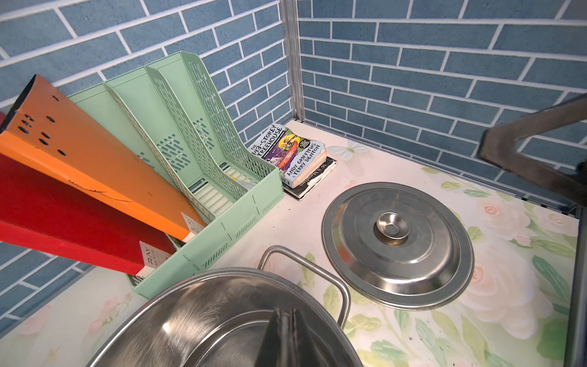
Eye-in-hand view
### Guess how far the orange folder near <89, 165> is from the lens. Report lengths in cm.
24.8 cm

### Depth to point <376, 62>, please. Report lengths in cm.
50.4 cm

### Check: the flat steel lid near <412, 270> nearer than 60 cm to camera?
yes

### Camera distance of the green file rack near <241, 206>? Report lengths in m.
0.411 m

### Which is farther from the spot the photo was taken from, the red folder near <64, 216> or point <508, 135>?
the red folder near <64, 216>

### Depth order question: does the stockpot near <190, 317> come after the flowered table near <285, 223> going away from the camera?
no

